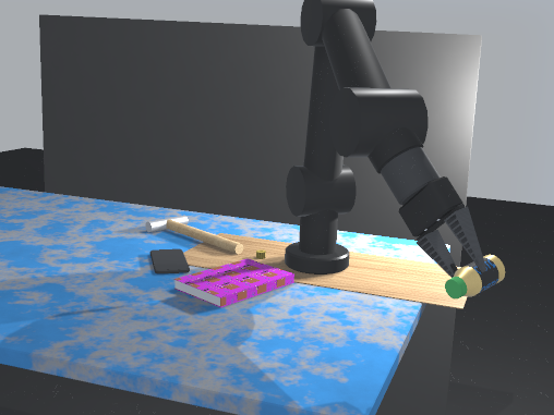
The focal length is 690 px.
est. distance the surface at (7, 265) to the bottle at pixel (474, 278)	3 ft.
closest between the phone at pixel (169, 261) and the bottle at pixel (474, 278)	The bottle.
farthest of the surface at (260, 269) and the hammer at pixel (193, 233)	The hammer at pixel (193, 233).
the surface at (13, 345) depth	4 ft.
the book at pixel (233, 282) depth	4 ft.
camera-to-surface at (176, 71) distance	7 ft.
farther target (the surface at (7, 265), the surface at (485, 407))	The surface at (485, 407).
